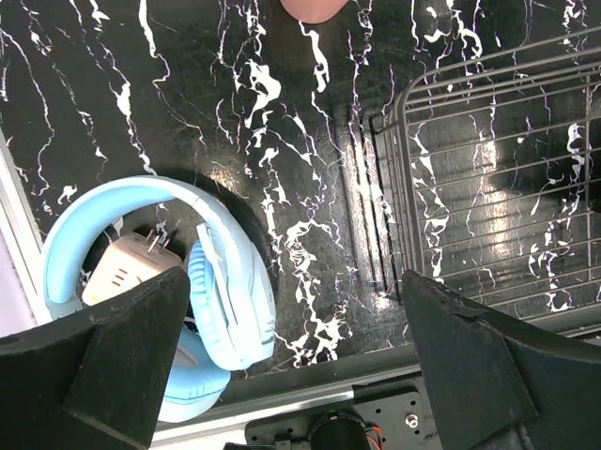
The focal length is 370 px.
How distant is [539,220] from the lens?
0.379 m

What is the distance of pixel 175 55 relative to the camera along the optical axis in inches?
12.51

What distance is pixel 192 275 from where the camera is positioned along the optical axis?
280mm

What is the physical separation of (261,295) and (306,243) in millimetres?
87

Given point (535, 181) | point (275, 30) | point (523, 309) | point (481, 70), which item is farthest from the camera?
point (523, 309)

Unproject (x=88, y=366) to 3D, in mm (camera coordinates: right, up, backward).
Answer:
(-45, -29, -77)

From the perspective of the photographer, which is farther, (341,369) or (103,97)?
(341,369)

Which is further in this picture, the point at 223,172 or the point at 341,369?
the point at 341,369

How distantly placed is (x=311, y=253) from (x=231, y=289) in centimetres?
11.5

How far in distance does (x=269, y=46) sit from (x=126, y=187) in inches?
6.85

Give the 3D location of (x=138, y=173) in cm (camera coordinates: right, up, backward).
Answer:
(-15.1, 5.1, -33.7)

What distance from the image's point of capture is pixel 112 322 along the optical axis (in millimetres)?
87

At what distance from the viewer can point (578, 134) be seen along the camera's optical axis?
0.362 m

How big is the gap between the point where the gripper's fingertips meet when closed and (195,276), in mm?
153

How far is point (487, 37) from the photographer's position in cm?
33.5

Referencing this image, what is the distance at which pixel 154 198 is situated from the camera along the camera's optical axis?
300mm

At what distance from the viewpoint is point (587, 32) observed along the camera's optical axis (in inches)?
13.41

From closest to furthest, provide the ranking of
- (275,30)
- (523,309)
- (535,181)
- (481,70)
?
(275,30) < (481,70) < (535,181) < (523,309)

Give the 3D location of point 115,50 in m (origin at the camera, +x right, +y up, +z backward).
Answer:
(-0.162, 0.155, -0.313)

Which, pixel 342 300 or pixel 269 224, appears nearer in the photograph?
pixel 269 224

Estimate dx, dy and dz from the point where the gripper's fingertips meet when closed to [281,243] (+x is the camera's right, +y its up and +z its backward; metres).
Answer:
(-0.018, 0.005, -0.214)

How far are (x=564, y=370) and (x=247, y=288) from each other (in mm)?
237

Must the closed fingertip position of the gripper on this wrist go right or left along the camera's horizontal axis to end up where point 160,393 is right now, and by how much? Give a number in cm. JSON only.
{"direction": "left", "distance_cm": 4.4}

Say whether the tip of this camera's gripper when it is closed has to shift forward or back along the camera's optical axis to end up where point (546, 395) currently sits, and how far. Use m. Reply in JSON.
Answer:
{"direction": "back", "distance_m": 0.084}

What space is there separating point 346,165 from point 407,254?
0.110 meters

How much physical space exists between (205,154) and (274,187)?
2.79 inches

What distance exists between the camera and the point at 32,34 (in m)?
0.306
